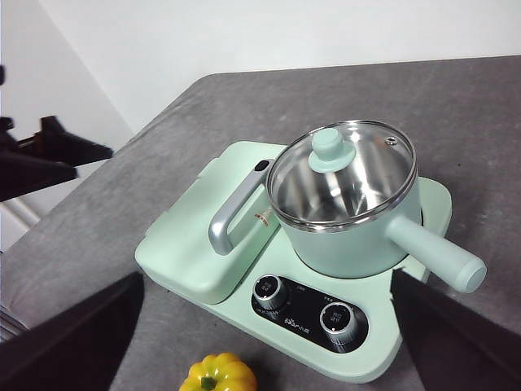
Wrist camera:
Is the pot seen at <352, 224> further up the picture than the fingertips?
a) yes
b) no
a

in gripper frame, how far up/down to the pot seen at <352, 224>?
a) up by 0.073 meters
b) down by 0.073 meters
b

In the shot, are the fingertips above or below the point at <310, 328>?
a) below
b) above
b

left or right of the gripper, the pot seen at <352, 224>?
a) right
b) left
a

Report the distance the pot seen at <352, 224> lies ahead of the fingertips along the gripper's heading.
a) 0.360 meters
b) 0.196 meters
b

